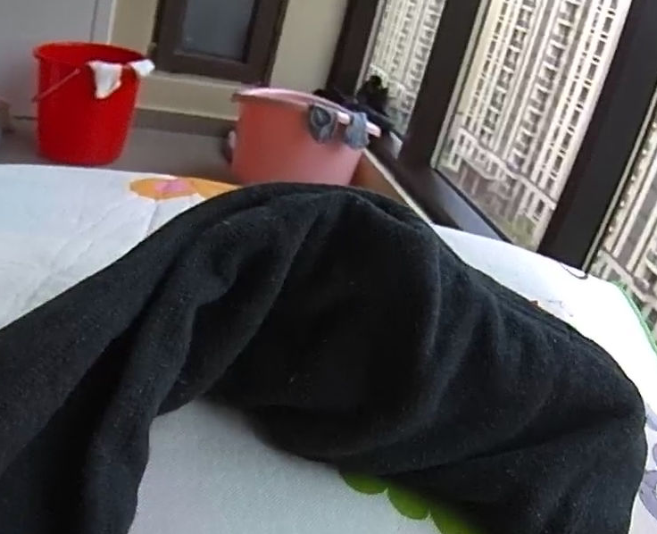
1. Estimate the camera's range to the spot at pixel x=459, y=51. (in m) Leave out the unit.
1.71
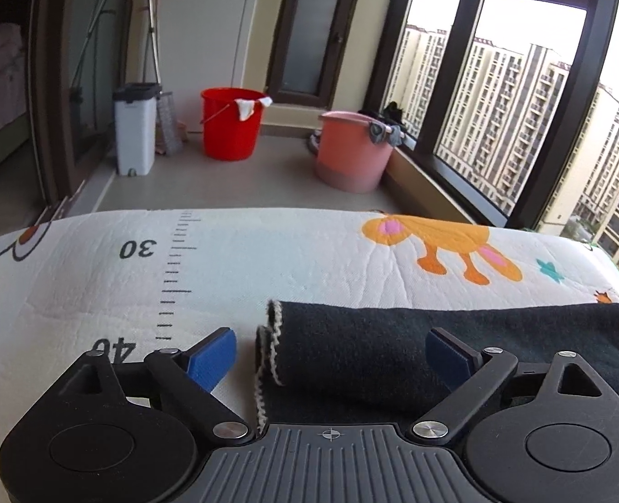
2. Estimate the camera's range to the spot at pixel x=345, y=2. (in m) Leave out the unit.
1.61
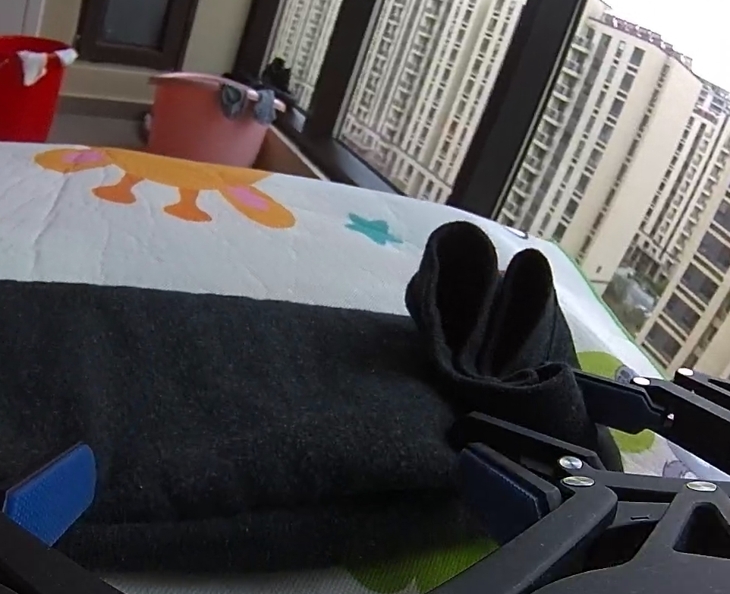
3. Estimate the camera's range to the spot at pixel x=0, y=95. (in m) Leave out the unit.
1.34
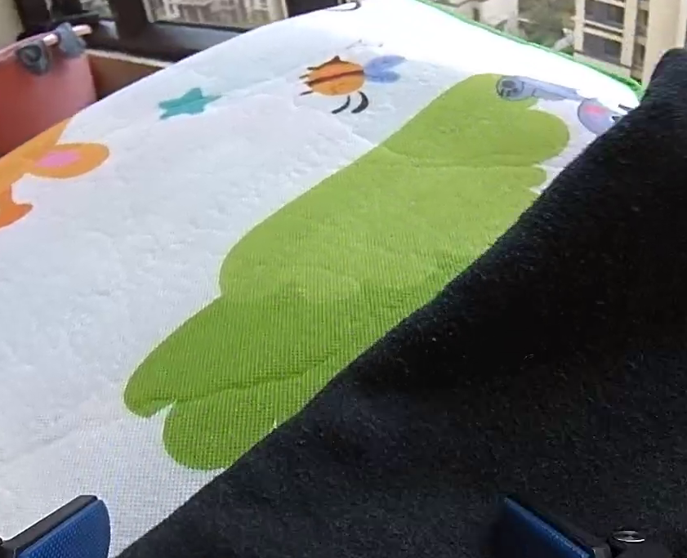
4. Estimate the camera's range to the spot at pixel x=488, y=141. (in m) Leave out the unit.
0.30
